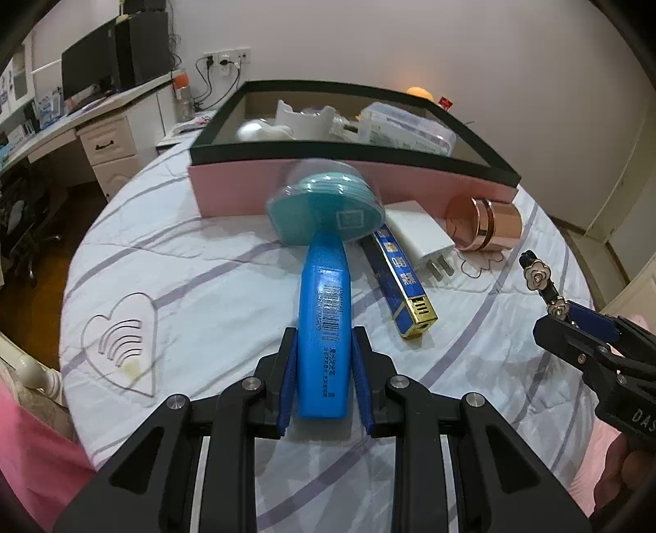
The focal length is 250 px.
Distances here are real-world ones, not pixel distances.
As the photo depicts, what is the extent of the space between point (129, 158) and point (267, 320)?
1051 millimetres

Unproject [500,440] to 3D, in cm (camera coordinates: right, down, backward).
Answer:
(5.2, 5.0, -4.7)

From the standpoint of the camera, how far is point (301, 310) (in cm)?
11.7

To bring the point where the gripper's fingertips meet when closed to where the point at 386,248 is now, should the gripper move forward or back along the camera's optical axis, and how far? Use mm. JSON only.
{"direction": "forward", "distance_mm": 19}

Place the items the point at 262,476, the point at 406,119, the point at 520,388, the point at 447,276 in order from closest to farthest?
the point at 262,476
the point at 520,388
the point at 447,276
the point at 406,119

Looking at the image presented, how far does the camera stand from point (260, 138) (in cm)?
15.8

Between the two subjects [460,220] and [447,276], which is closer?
[447,276]

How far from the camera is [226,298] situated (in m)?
0.134

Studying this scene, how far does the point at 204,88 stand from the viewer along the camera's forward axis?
93.9 cm

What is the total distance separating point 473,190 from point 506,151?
1661mm

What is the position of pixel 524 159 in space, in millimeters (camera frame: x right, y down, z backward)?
(1424, -775, -1216)

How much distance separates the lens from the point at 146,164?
800 millimetres

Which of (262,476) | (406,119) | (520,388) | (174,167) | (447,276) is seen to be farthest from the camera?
(174,167)

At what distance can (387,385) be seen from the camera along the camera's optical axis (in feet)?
0.248

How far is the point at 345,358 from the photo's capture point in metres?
0.105

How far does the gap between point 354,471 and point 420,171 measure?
0.187m

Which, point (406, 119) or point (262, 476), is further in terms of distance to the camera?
point (406, 119)

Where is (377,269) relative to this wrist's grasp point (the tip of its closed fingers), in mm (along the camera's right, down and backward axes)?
(35, -35, -23)

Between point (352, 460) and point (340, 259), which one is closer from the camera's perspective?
point (352, 460)

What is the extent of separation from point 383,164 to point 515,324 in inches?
5.86

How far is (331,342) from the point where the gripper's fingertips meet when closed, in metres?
0.024

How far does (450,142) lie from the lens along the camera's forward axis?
0.586ft

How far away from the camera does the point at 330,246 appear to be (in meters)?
0.139

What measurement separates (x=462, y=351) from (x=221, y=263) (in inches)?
6.13

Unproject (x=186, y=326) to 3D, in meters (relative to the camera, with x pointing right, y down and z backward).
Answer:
(-0.073, 0.031, -0.120)

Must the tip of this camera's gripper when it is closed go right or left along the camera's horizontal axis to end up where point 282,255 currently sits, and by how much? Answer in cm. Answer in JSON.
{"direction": "left", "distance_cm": 2.4}

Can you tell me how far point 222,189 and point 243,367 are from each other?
0.118 metres
